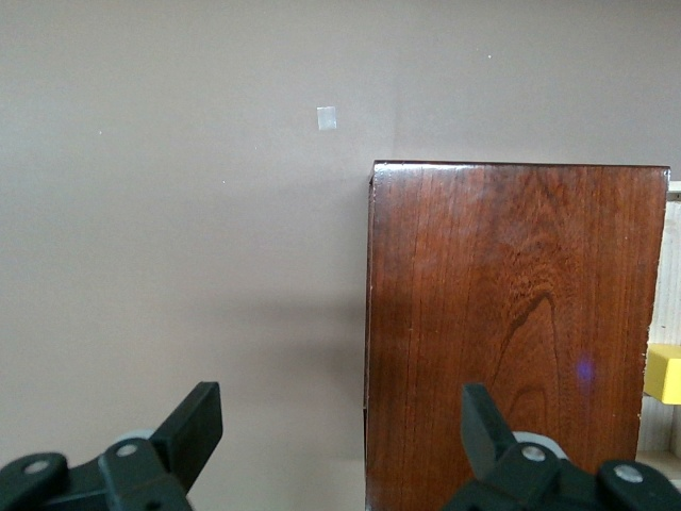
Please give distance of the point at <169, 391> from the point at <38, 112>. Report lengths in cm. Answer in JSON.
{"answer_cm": 43.1}
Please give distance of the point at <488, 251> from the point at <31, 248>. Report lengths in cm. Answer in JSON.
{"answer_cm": 61.9}
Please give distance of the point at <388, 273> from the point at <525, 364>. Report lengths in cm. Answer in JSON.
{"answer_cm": 15.2}
